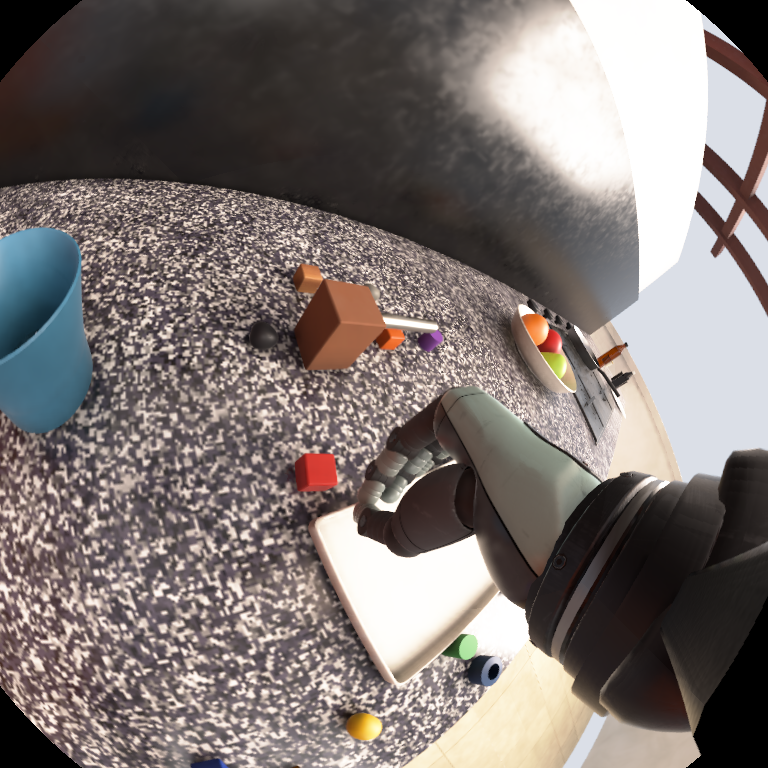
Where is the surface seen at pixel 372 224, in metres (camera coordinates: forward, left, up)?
(0.536, 0.023, 0.323)

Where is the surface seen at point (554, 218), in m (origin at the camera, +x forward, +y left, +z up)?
(0.674, -0.505, 0.490)

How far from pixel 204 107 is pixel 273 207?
0.203m

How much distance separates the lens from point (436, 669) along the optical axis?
0.580 feet

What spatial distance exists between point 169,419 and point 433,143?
0.556m

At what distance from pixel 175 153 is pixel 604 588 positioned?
53.5 cm

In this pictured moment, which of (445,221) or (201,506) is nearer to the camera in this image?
(201,506)

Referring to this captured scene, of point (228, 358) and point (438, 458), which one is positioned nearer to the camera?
point (438, 458)

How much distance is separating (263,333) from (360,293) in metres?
0.093

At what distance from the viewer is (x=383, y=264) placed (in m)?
0.476

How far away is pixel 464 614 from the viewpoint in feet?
0.729

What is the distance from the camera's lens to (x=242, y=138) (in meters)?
0.279

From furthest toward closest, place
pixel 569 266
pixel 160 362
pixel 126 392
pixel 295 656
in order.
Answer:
pixel 569 266 > pixel 160 362 > pixel 126 392 > pixel 295 656

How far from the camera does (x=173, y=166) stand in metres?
0.262

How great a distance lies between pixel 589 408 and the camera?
0.844 metres

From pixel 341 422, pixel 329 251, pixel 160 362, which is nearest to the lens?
pixel 160 362

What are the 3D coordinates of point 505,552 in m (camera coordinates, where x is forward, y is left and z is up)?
(0.064, -0.032, -0.044)

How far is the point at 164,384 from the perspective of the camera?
0.184 metres

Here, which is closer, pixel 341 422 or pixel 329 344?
pixel 329 344

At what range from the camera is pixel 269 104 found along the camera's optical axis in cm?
24.8

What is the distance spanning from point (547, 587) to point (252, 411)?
8.91 inches

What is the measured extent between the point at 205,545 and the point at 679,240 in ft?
11.508

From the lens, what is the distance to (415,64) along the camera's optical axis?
243 millimetres
